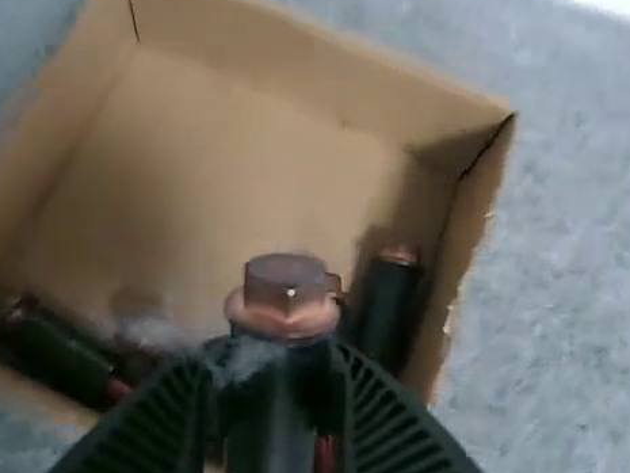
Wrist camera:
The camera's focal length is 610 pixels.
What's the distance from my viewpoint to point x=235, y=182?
24.8 centimetres.
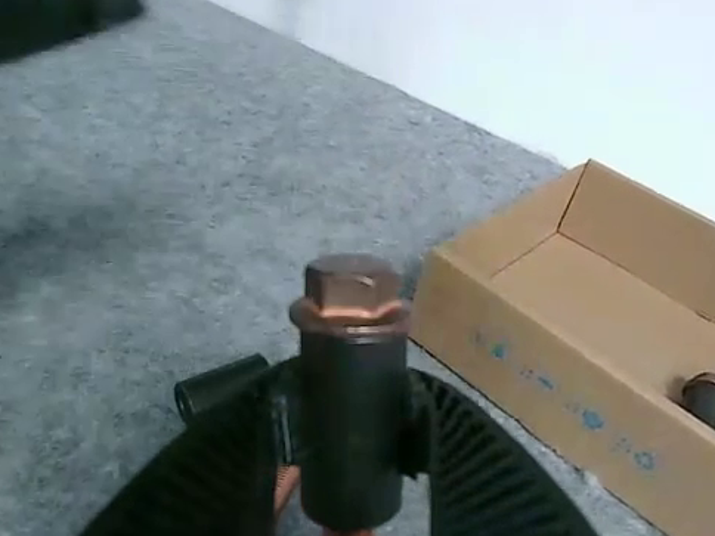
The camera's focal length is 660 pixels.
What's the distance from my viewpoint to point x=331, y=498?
11.4 centimetres.
